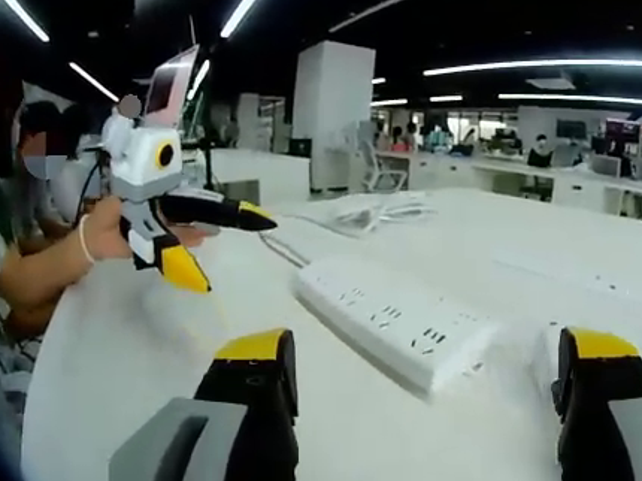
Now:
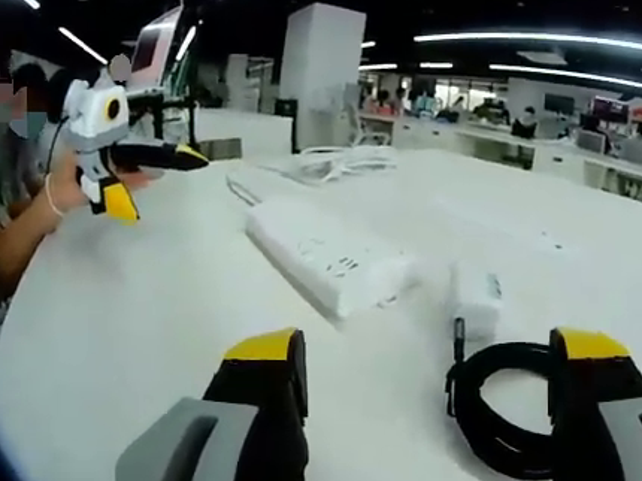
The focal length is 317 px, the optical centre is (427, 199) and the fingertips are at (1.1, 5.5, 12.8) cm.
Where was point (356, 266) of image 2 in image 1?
[443, 339]
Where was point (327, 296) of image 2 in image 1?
[415, 373]
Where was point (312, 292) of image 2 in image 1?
[394, 367]
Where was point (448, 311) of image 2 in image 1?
[536, 372]
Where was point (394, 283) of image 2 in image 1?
[481, 350]
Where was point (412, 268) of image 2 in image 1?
[498, 334]
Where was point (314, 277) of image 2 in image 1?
[396, 352]
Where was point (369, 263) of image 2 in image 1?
[455, 334]
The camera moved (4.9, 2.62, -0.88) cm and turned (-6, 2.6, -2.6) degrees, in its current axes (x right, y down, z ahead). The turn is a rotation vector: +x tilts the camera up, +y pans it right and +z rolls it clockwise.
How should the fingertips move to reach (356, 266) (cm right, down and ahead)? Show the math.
In image 1: (443, 339)
Lens distortion: small
With the camera's turn undone = (443, 339) rotated by (6, -2.6, 2.6) degrees = (423, 301)
Parallax in x = 423 - 356 = 67 px
Pixels from centre = 423 - 427 = -4 px
Depth = (focal length * move right - pixels from centre * move ahead) / parallax = (317 * 4.9 - (-4) * (-0.88)) / 67 = (1553.3 - 3.52) / 67 = 1549.78 / 67 = 23.1 cm
Right of the camera ~ -5.4 cm
Down from the camera ~ 5.1 cm
From the fingertips = (right, down, depth) - fingertips = (-5.4, 5.1, 23.1) - (1.1, 5.5, 12.8) = (-6.5, -0.4, 10.3) cm
Between the fingers? no
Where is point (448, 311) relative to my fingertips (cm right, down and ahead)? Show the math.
In image 1: (536, 372)
Lens distortion: too large to triangulate
Depth by eye ~ 21.9 cm
Right of the camera ~ 1.6 cm
Down from the camera ~ 8.1 cm
From the fingertips = (right, down, depth) - fingertips = (1.6, 8.1, 21.9) - (1.1, 5.5, 12.8) = (0.5, 2.6, 9.1) cm
Between the fingers? no
